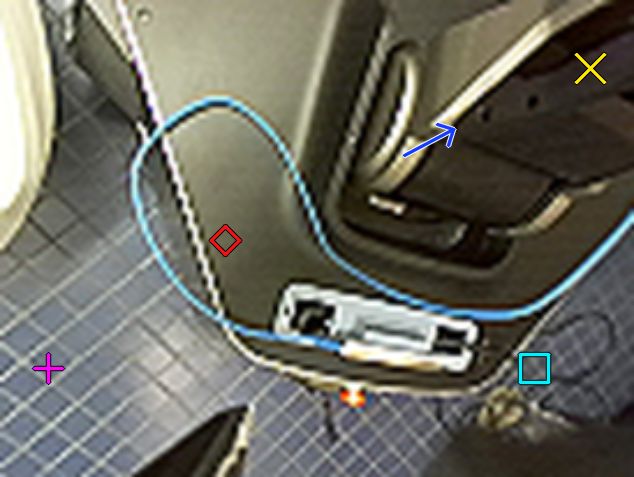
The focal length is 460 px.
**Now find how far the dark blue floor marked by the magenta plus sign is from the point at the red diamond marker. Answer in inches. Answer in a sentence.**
The distance is about 18.7 inches.

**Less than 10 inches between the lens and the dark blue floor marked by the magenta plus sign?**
No

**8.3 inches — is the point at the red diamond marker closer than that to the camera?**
No

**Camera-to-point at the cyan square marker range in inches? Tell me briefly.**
Around 40.8 inches.

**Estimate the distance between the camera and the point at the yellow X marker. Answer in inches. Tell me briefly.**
Around 9.6 inches.

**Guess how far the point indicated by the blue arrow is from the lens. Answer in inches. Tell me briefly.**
Somewhere near 12.9 inches.

